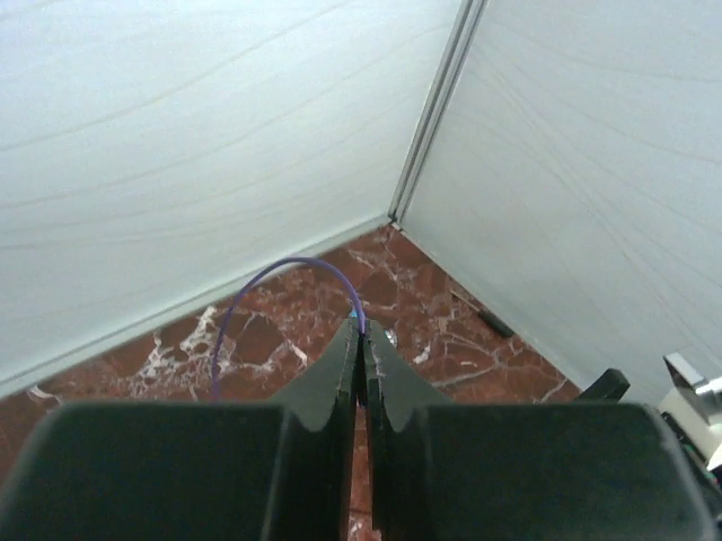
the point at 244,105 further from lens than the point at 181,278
No
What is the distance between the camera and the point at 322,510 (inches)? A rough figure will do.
2 inches
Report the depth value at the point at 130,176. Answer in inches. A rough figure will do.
20 inches
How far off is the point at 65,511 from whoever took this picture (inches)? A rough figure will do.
1 inch
